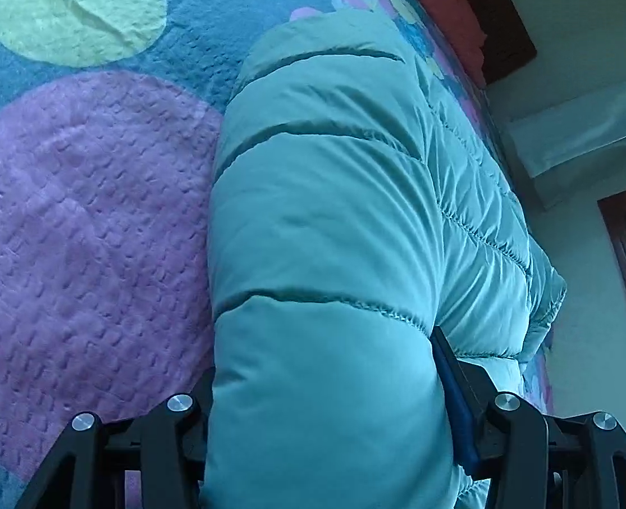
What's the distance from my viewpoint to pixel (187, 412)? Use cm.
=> about 7.6 centimeters
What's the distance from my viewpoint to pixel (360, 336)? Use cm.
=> about 7.7 centimeters
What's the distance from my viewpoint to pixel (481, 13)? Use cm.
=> about 121.1 centimeters
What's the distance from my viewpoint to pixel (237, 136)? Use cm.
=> about 11.7 centimeters
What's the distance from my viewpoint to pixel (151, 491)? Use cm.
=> about 5.0 centimeters
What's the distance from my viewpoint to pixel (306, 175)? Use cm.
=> about 9.7 centimeters
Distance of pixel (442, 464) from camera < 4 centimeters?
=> nope
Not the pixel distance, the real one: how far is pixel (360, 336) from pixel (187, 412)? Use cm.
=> about 4.8 centimeters
